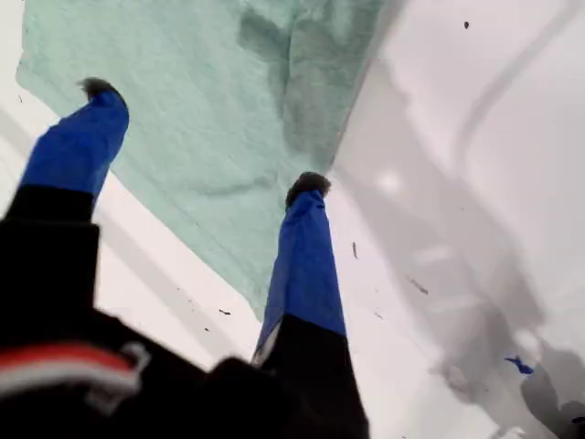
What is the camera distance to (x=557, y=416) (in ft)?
0.850

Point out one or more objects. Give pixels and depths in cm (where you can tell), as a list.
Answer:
- table [456, 137]: 21.1 cm
- tshirt [183, 91]

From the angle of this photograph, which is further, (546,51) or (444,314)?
(444,314)

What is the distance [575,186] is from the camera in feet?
0.660

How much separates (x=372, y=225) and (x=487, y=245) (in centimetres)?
5.9

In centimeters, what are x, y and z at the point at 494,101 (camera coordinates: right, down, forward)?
(9.0, -5.2, 19.8)

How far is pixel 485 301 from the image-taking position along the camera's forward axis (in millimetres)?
245

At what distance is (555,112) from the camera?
0.627 ft

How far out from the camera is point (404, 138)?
0.722 feet

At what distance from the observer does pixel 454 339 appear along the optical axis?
0.866 feet

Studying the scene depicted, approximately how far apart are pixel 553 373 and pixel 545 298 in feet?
0.162

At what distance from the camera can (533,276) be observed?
22.8 centimetres

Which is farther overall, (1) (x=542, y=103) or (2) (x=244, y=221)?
(2) (x=244, y=221)

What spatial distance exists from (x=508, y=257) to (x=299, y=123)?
0.127 metres

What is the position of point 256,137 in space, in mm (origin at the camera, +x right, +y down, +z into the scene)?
(-19, -47, 254)

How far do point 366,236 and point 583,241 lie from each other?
0.337 ft

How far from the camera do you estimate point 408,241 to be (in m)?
0.246
